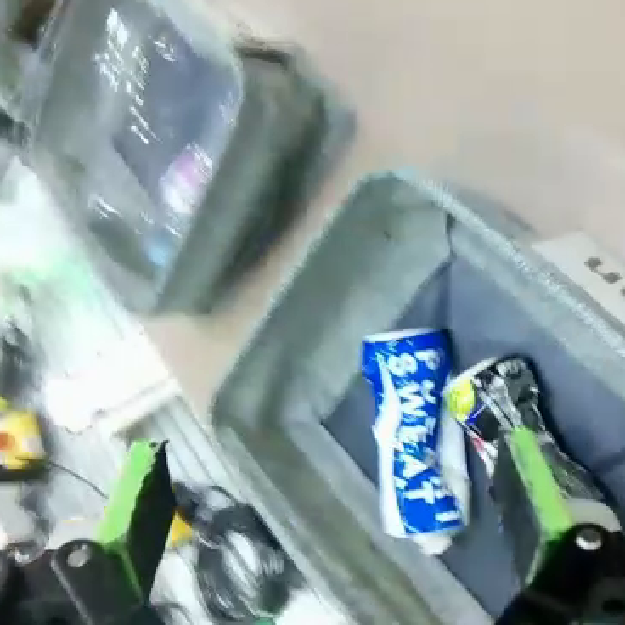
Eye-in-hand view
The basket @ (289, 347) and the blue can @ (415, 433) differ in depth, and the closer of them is the blue can.
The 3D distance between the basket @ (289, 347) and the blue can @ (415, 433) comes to 112 mm.
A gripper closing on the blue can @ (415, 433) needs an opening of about 48 mm.
